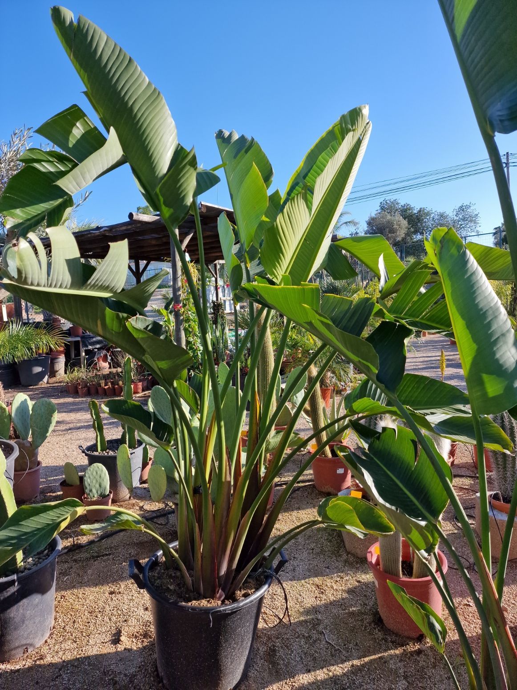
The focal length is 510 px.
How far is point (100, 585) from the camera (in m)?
2.414
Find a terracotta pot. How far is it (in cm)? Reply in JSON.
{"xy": [410, 586], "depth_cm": 199.5}
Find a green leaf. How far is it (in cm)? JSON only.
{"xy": [120, 98], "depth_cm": 138.1}
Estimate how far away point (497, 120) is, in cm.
116.4
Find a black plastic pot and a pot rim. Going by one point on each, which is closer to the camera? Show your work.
Black plastic pot: at (114, 470), depth ≈ 326.2 cm
Pot rim: at (199, 608), depth ≈ 167.3 cm
Compare the depths: 167.3 < 326.2
Closer to the camera: pot rim
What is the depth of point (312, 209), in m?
1.521
